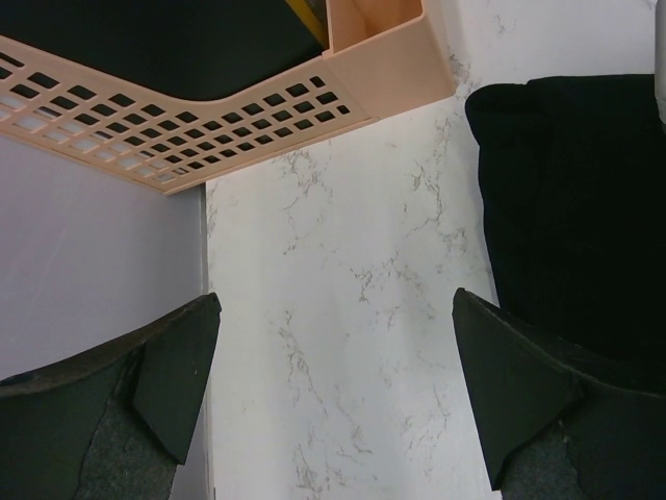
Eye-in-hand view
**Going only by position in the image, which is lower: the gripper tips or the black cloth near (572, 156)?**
The gripper tips are lower in the image.

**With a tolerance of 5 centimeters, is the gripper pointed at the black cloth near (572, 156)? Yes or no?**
no

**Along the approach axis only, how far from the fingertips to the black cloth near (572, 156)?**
Something like 0.105 meters.

